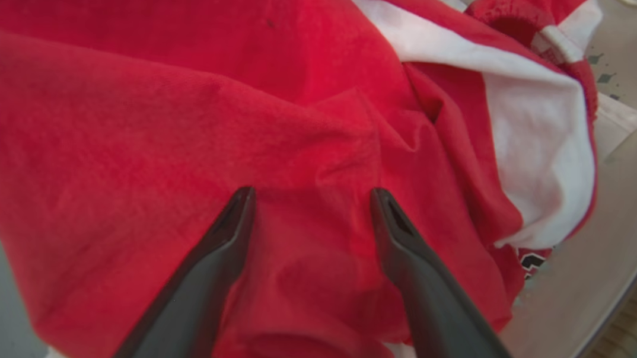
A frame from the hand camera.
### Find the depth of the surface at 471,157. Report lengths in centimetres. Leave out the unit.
12.8

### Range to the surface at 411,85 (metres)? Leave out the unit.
0.141

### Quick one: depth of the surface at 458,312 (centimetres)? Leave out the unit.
6.4

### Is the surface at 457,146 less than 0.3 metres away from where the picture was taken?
Yes

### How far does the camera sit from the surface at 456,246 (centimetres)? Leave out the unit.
12.8

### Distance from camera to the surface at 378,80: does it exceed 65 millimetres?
Yes

